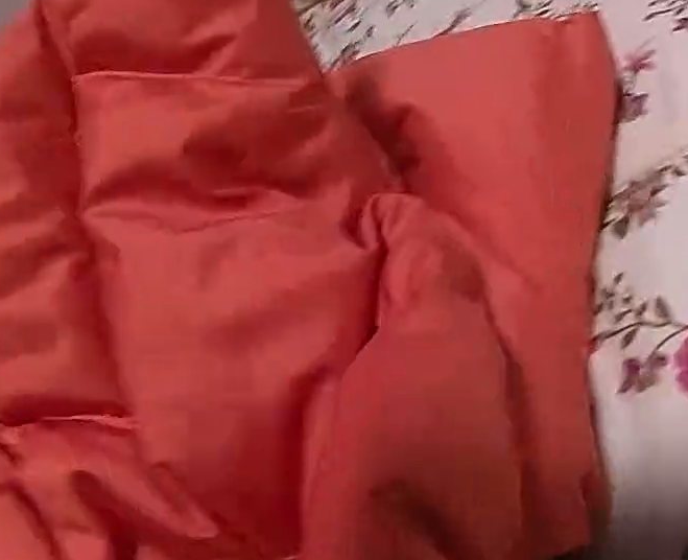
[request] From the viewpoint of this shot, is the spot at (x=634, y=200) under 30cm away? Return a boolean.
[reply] True
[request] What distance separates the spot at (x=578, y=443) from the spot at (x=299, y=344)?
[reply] ~5.6cm
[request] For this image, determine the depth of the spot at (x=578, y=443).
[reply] ~11.0cm
